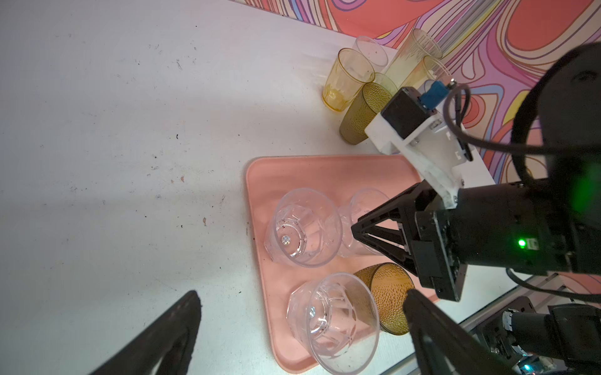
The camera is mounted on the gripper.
| gripper tip distance to the dimpled olive-brown tumbler near (389, 283) | 0.20 m |
| estimated depth of the tray near (336, 176) | 0.39 m |
| lateral correction for the tray near (336, 176) | right |
